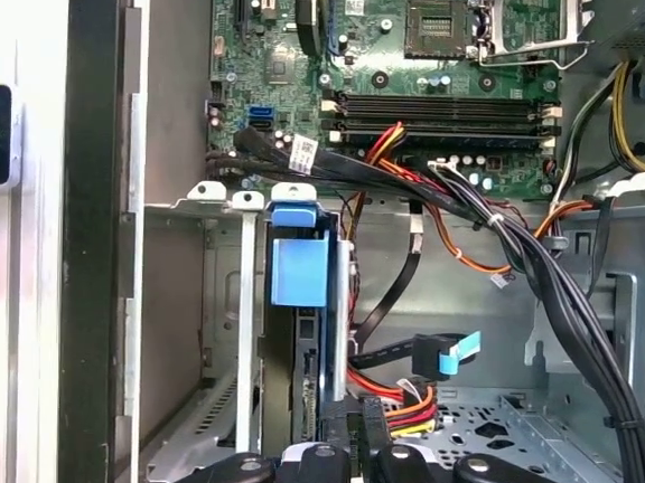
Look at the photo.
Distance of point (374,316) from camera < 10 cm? no
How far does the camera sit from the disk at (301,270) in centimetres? 17.4 cm
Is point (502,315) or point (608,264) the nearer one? point (608,264)
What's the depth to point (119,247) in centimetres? 16.3 cm
